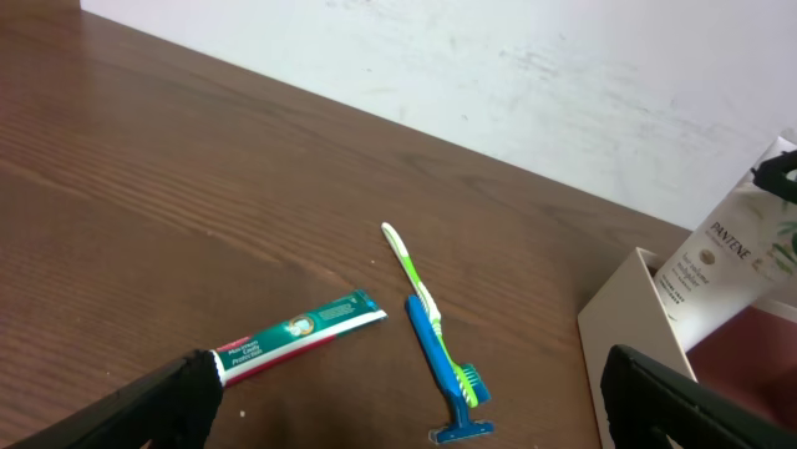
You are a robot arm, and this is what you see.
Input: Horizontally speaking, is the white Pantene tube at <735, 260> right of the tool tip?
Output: Yes.
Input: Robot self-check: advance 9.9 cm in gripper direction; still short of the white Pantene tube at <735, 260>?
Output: Yes.
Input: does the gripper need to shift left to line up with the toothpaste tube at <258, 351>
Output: Yes.
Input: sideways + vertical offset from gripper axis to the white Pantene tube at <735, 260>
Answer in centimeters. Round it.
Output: 21 cm to the right, 6 cm down.
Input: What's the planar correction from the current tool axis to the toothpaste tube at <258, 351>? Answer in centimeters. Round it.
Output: 8 cm to the left, 10 cm down.
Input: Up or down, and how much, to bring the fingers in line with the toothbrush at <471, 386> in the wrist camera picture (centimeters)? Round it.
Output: 14 cm down.
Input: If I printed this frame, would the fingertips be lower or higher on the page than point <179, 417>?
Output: Higher.
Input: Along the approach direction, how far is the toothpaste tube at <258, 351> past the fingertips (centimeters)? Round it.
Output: Around 11 cm.
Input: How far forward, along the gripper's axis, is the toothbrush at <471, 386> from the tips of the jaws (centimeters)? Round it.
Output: Around 13 cm.
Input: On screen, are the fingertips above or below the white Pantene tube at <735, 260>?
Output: Below.
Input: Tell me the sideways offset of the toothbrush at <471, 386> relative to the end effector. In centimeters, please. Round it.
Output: 5 cm to the right.
